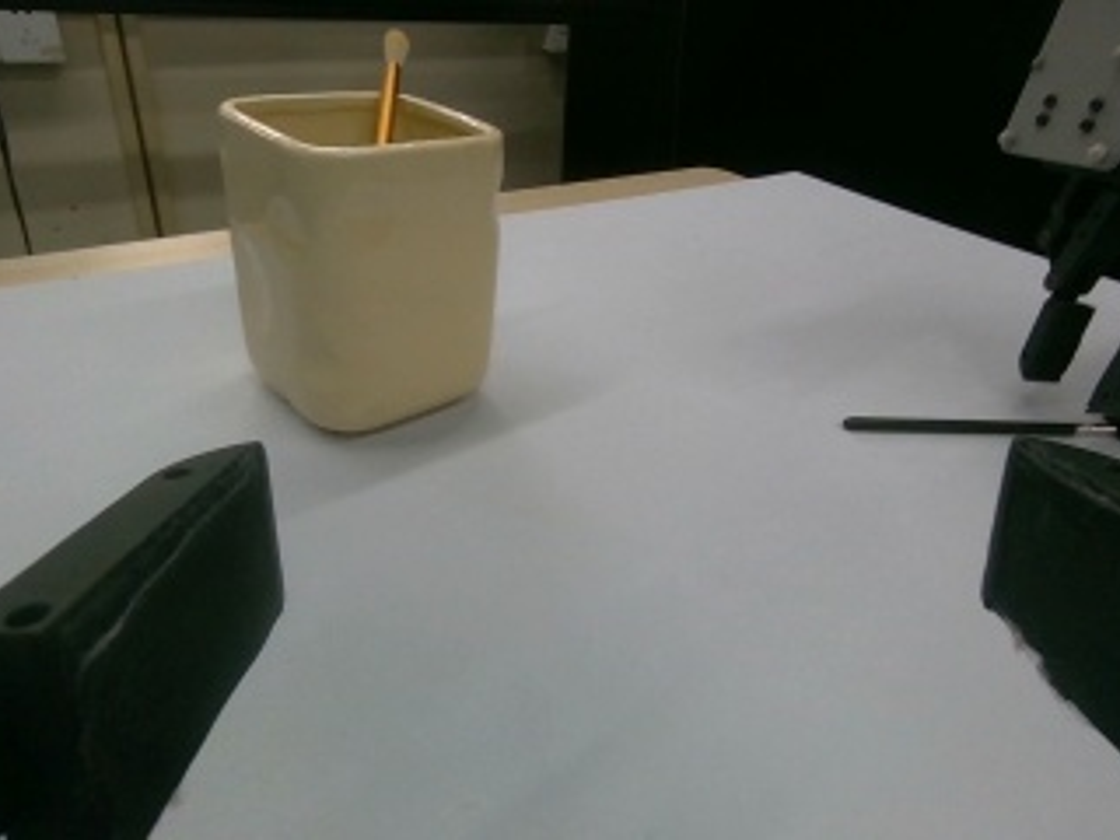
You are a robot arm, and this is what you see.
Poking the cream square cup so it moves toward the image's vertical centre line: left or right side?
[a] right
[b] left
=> b
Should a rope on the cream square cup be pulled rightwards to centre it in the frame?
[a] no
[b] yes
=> b
